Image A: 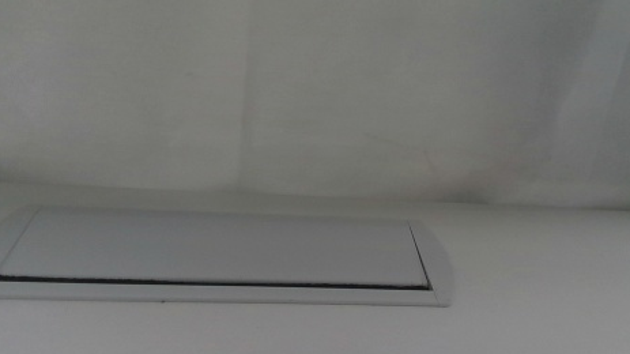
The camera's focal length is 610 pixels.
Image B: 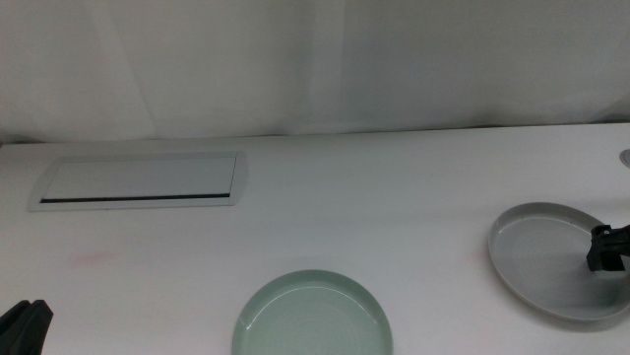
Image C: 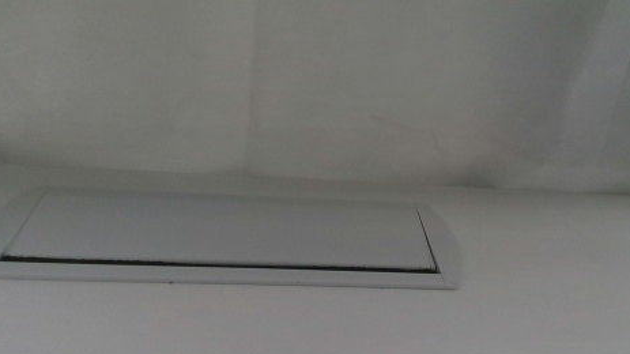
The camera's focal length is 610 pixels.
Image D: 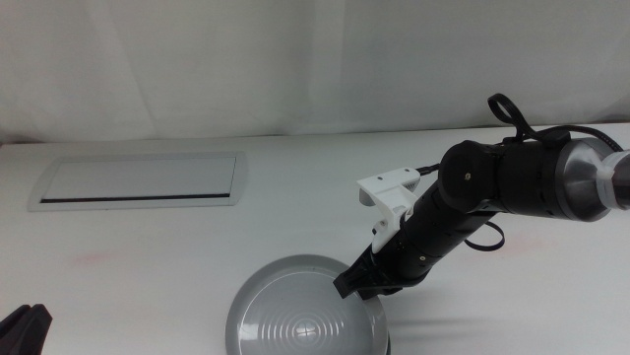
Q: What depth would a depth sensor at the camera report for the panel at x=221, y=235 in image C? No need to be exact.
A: Around 47 cm.
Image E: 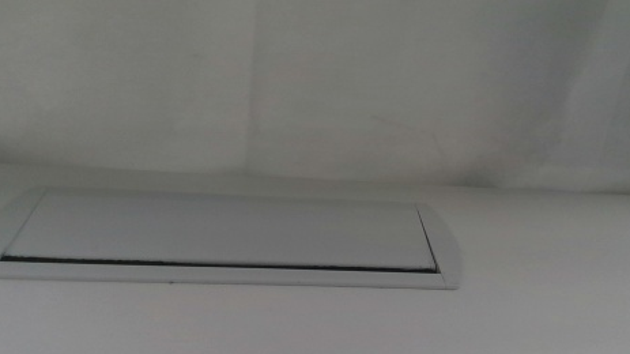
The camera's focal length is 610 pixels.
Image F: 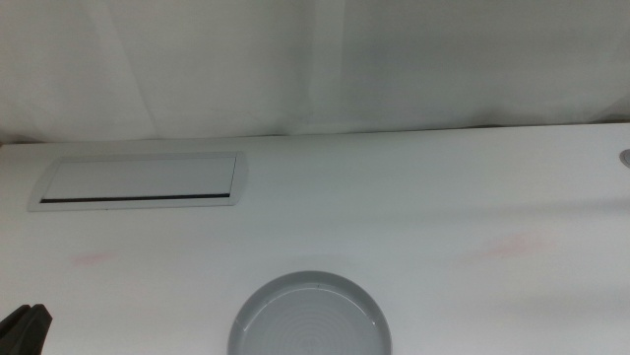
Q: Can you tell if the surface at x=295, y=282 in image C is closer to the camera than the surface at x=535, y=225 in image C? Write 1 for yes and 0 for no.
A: 1
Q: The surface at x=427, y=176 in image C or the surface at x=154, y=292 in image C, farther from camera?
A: My answer is the surface at x=427, y=176 in image C.
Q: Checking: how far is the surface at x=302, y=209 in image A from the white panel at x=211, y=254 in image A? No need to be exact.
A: They're about 11 cm apart.
